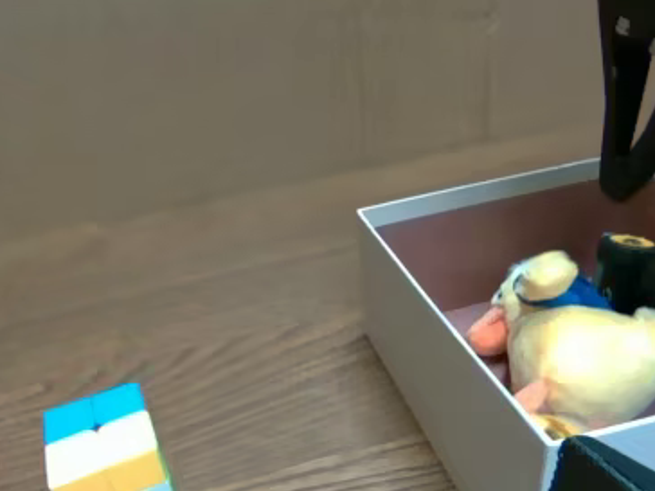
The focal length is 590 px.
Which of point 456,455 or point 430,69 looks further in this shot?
point 430,69

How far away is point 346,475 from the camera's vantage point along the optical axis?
296mm

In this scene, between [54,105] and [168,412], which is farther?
[54,105]

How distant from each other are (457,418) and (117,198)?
1.449ft

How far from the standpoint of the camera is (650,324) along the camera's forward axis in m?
0.296

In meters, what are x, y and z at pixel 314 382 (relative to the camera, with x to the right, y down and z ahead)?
(-0.009, 0.084, 0.358)

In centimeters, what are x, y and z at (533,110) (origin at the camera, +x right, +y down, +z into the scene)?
(22.9, -15.1, 67.8)

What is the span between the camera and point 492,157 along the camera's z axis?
2.081 ft

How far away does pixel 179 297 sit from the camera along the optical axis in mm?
451

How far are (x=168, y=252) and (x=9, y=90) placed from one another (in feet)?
0.685

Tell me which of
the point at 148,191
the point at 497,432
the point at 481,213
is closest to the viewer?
the point at 497,432

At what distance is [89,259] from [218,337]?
0.190 meters

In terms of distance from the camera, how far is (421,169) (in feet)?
2.046

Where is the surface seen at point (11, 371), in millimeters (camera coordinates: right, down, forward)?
(-220, 88, 386)

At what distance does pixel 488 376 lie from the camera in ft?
0.723

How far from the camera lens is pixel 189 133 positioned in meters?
0.578

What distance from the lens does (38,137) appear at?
535 millimetres

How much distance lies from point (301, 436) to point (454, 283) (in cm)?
14.5

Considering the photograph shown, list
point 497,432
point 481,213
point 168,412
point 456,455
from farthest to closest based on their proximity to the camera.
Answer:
point 481,213 → point 168,412 → point 456,455 → point 497,432

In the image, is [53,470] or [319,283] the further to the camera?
[319,283]

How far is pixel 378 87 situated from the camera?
2.010 feet

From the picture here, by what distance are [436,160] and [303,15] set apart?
8.21 inches

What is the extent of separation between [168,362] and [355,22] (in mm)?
377
